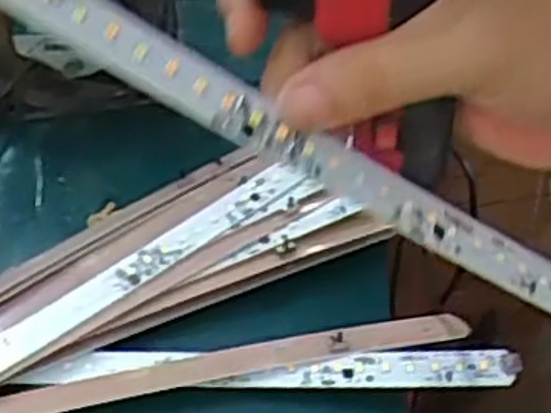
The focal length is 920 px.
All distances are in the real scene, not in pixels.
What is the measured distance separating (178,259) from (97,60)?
202 mm

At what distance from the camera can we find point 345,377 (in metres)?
0.403

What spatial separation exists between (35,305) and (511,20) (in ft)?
0.821

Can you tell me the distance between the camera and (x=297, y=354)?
40.8 cm

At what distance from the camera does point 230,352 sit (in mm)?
410

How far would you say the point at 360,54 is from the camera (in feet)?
0.881

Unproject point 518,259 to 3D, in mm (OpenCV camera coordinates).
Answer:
(80, 17, 318)

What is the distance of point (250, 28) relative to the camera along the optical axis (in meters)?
0.284

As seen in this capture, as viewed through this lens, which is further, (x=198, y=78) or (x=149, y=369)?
(x=149, y=369)

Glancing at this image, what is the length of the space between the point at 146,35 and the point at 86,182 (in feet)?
0.843

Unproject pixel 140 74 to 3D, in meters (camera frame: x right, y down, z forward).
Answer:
(-0.037, -0.036, 0.248)

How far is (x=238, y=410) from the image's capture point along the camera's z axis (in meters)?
0.401

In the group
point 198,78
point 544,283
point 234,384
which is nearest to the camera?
point 198,78

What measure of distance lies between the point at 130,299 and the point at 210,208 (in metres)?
0.063

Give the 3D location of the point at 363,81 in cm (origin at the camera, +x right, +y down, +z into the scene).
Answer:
(2.5, -3.6, 26.8)

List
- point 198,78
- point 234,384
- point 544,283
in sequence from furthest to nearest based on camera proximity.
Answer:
point 234,384
point 544,283
point 198,78

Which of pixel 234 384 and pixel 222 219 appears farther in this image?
pixel 222 219

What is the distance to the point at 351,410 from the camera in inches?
15.86

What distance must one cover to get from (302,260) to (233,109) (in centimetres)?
18.6

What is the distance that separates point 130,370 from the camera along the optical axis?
0.402 metres

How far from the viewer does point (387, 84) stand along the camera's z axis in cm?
26.7

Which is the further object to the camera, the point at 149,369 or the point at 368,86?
the point at 149,369

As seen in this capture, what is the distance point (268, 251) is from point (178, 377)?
0.077 meters
